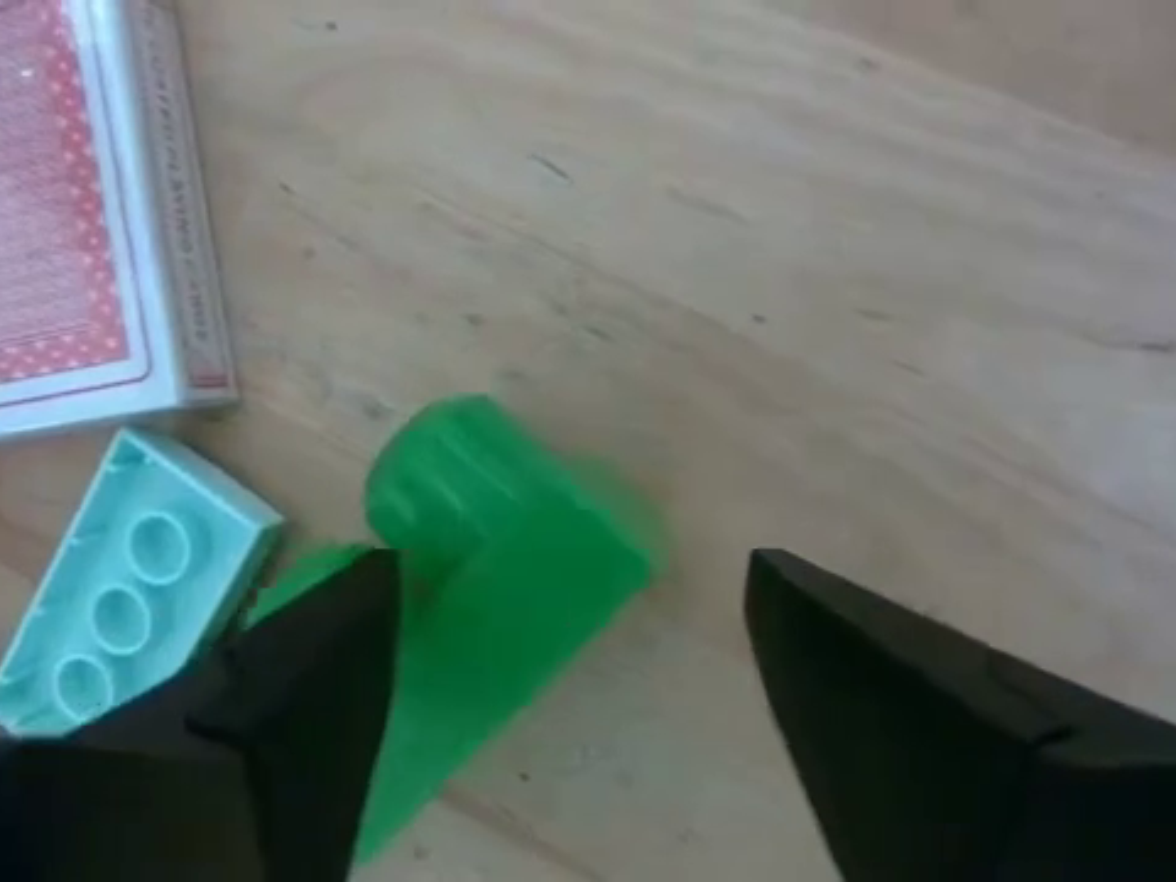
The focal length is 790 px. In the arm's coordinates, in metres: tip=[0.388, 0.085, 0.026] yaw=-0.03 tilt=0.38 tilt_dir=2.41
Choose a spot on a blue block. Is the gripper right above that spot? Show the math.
Blue block: pixel (167, 540)
Where the gripper would land: (572, 580)
Error right in the image ≈ -0.073 m
Error up in the image ≈ -0.001 m
Image right, in the arm's axes = (cos(yaw), sin(yaw)) = (cos(-0.03), sin(-0.03)) = (1.000, -0.030)
Image up, in the arm's axes = (-sin(yaw), cos(yaw)) = (0.030, 1.000)
Move = error right × image right + error up × image up = -0.073 × (1.000, -0.030) + (-0.001) × (0.030, 1.000) = (-0.073, 0.001) m
Target = tip + move = (0.388, 0.085) + (-0.073, 0.001) = (0.315, 0.086) m
Length of the move = √((-0.073)² + 0.001²) = 0.073 m
Lined up (within 0.02 m)? 0.073 ≥ 0.02, so no
